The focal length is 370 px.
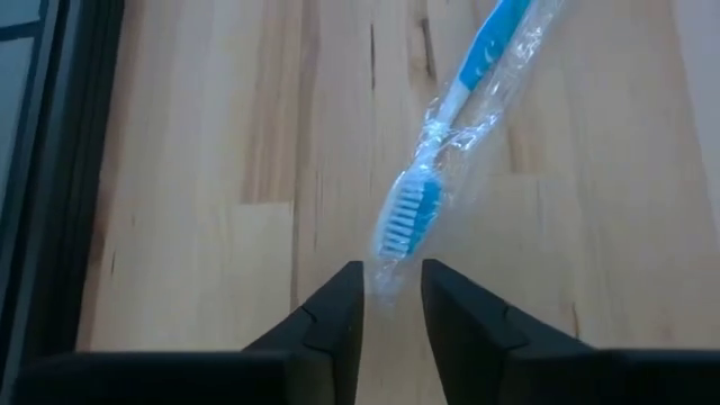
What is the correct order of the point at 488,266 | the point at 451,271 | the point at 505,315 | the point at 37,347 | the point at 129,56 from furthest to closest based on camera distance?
1. the point at 129,56
2. the point at 37,347
3. the point at 488,266
4. the point at 451,271
5. the point at 505,315

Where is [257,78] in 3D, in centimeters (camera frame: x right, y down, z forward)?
(-4.3, -5.3, 15.0)

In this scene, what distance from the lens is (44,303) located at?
142 mm

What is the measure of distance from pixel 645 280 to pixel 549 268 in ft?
0.085

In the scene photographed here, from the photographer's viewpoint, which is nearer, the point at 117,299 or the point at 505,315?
the point at 505,315

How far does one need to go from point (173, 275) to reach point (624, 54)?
0.179 m

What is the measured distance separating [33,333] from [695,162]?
23.6 cm

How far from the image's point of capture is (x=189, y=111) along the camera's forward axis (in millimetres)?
155

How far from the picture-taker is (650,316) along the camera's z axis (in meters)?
0.104

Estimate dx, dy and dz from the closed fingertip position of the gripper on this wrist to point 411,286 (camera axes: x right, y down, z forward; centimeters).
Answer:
(0.6, 0.7, 1.0)

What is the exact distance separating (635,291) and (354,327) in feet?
0.283

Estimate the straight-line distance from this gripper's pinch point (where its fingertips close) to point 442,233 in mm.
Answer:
23

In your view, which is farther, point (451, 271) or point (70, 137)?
point (70, 137)

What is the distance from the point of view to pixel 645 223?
0.108 metres

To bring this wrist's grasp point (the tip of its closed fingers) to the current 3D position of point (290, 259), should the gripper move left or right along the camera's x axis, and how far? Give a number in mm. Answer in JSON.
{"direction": "left", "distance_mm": 36}

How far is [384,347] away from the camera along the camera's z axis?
0.119m

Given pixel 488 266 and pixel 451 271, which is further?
pixel 488 266

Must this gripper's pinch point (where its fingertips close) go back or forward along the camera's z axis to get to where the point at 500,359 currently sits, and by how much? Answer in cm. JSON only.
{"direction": "back", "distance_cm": 5.0}

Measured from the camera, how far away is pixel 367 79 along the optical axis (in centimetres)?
13.8

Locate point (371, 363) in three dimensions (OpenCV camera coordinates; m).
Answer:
(0.003, 0.052, 0.119)

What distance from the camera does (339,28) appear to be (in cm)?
14.5

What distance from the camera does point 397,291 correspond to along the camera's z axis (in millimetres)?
120

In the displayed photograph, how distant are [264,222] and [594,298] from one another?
11.2 cm

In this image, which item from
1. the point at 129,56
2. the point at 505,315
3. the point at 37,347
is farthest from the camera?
the point at 129,56

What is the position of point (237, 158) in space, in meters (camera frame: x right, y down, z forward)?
(-0.050, -0.019, 0.145)

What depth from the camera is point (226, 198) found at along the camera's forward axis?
0.143m
